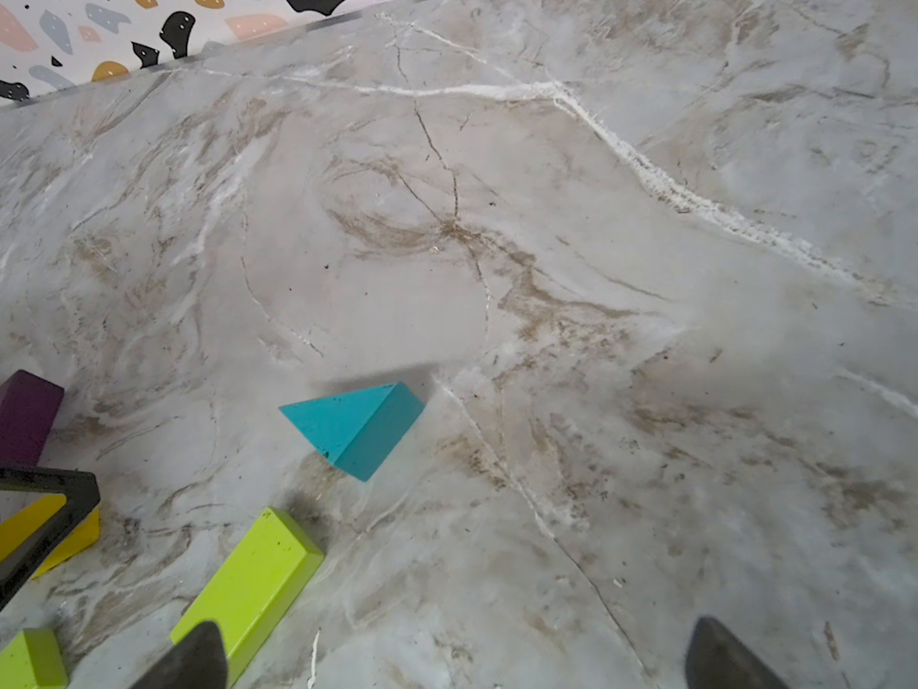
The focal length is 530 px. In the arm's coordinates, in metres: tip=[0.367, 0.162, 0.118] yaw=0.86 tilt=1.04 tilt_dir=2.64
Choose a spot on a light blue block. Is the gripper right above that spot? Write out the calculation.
Light blue block: pixel (356, 425)
Spot straight below the gripper: (558, 670)
Offset right in the picture ≈ -0.069 m
Offset up in the picture ≈ 0.080 m
Picture right, in the arm's axes = (cos(yaw), sin(yaw)) = (cos(0.86), sin(0.86)) = (0.652, 0.758)
Picture up, in the arm's axes = (-sin(yaw), cos(yaw)) = (-0.758, 0.652)
Move = offset right * picture right + offset up * picture up = -0.069 * (0.652, 0.758) + 0.080 * (-0.758, 0.652) = (-0.106, 0.000) m
New position = tip + move = (0.367, 0.162) + (-0.106, 0.000) = (0.261, 0.162) m
Distance to move = sqrt((-0.106)^2 + 0.000^2) = 0.106 m
Lined up (within 0.02 m)? 0.106 >= 0.02, so no
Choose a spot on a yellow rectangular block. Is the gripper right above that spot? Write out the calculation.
Yellow rectangular block: pixel (7, 536)
Spot straight below the gripper: (558, 670)
Offset right in the picture ≈ -0.230 m
Offset up in the picture ≈ 0.046 m
Picture right, in the arm's axes = (cos(yaw), sin(yaw)) = (cos(0.86), sin(0.86)) = (0.652, 0.758)
Picture up, in the arm's axes = (-sin(yaw), cos(yaw)) = (-0.758, 0.652)
Move = offset right * picture right + offset up * picture up = -0.230 * (0.652, 0.758) + 0.046 * (-0.758, 0.652) = (-0.185, -0.144) m
New position = tip + move = (0.367, 0.162) + (-0.185, -0.144) = (0.182, 0.018) m
Distance to move = sqrt((-0.185)^2 + (-0.144)^2) = 0.234 m
Lined up (within 0.02 m)? 0.234 >= 0.02, so no
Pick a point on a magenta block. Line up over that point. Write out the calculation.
Magenta block: pixel (7, 428)
Spot straight below the gripper: (558, 670)
Offset right in the picture ≈ -0.288 m
Offset up in the picture ≈ 0.107 m
Picture right, in the arm's axes = (cos(yaw), sin(yaw)) = (cos(0.86), sin(0.86)) = (0.652, 0.758)
Picture up, in the arm's axes = (-sin(yaw), cos(yaw)) = (-0.758, 0.652)
Move = offset right * picture right + offset up * picture up = -0.288 * (0.652, 0.758) + 0.107 * (-0.758, 0.652) = (-0.269, -0.149) m
New position = tip + move = (0.367, 0.162) + (-0.269, -0.149) = (0.098, 0.013) m
Distance to move = sqrt((-0.269)^2 + (-0.149)^2) = 0.308 m
Lined up before moving (within 0.02 m)? 0.308 >= 0.02, so no
